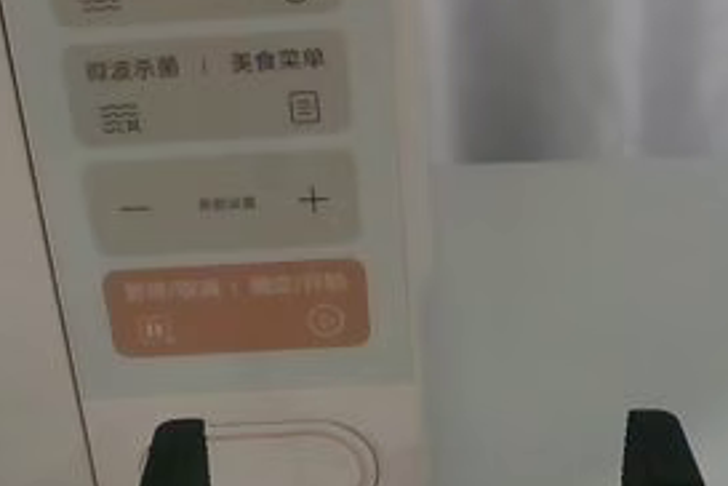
Between the keypad panel at <196, 121> and the wide cream button at <289, 471>, the more distant from the lens is the wide cream button.
Based on the photo, the length of the orange key at <233, 308> is estimated at 6 cm.
The distance between the camera and the orange key at <233, 308> comes out to 24 cm.
